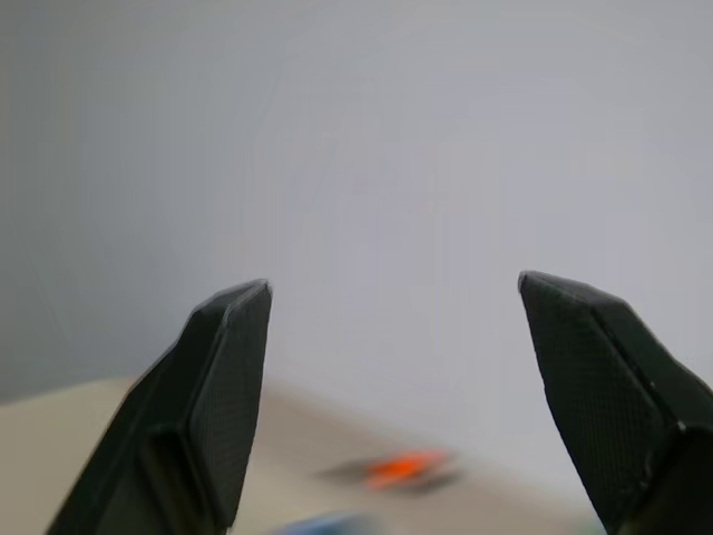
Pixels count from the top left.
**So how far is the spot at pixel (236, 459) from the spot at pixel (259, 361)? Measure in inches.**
~0.8 in

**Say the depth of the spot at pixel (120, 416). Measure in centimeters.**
It's roughly 5.9 cm from the lens.

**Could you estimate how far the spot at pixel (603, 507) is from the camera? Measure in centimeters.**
It's about 7.0 cm away.

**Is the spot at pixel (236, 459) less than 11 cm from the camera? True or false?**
true

